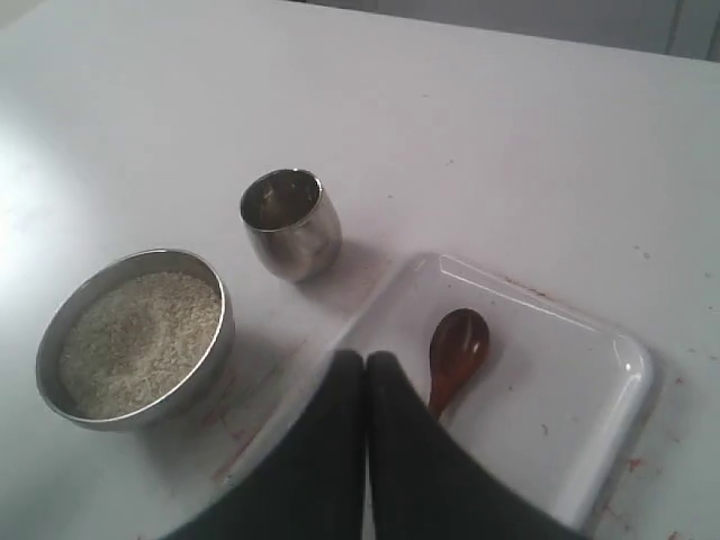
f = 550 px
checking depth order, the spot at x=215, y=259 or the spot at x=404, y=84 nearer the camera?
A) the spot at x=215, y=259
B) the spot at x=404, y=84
A)

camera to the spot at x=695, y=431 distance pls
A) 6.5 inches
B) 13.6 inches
B)

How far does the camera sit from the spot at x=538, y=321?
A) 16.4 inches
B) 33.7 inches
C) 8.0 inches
A)

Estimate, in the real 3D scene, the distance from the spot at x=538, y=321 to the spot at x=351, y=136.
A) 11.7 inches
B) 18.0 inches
A)

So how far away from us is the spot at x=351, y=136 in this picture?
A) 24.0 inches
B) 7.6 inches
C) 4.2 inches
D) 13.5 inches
A)

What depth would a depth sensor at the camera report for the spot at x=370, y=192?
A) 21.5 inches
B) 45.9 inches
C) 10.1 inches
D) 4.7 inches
A)

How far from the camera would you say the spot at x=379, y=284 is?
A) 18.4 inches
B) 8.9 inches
A)

